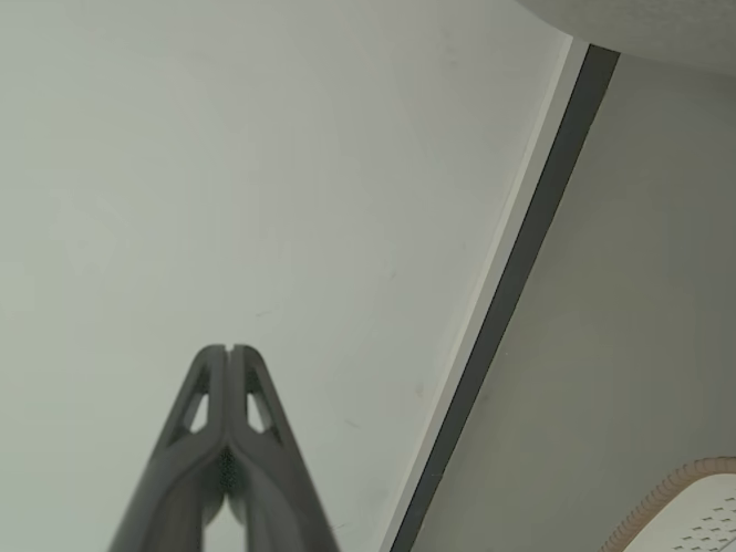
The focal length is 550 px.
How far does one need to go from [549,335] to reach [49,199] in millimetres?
676

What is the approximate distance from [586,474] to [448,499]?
13.22 inches

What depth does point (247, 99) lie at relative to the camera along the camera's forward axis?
2.043 feet

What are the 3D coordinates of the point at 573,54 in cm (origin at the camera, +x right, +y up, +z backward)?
(22.8, 25.1, -70.4)

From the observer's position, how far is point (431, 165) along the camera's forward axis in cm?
72.7

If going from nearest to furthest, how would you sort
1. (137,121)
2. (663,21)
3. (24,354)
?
(663,21) → (137,121) → (24,354)

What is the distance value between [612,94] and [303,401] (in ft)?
1.87

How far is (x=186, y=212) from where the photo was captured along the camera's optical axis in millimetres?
660

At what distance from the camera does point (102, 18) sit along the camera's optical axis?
0.54 meters

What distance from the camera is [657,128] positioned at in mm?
671

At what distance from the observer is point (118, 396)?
755mm

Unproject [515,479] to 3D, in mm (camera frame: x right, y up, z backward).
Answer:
(211, -297, -828)

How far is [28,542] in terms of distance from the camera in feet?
2.75

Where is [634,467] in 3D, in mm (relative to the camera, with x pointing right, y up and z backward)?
(287, -211, -647)

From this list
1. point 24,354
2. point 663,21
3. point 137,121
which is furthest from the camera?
point 24,354

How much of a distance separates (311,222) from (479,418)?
445 mm

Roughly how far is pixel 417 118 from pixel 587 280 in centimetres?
28.8

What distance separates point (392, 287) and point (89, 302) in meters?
0.42

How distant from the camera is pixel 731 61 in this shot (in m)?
0.30

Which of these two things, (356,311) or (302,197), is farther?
(356,311)

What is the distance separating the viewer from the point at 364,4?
0.62 metres

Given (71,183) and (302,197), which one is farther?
(302,197)

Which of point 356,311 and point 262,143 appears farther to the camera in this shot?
point 356,311
